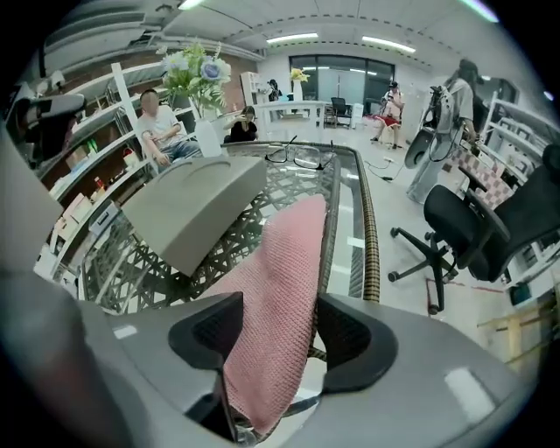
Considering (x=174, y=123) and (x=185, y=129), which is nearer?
(x=174, y=123)

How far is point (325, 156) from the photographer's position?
305 mm

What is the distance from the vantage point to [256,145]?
0.394m

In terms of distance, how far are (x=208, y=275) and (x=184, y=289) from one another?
0.124ft

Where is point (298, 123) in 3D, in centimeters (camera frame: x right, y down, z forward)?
(18.9, -100.7, 108.3)

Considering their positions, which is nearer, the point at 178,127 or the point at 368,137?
the point at 178,127

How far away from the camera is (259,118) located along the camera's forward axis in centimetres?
109.3

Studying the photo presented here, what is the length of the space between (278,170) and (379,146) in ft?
11.370

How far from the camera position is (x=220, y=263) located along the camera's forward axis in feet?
0.501

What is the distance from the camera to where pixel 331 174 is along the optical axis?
0.828 ft

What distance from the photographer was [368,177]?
1.443 metres

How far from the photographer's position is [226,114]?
7.792 feet

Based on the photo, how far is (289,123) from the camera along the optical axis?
1.116m

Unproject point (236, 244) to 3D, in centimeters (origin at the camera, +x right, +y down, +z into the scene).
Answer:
(-5.6, 2.3, 16.8)

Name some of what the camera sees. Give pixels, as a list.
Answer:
- cloth (280, 290)
- box (193, 206)

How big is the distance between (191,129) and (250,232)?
9.205 feet

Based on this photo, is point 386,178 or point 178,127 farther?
point 386,178

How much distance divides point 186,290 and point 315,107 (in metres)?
1.391
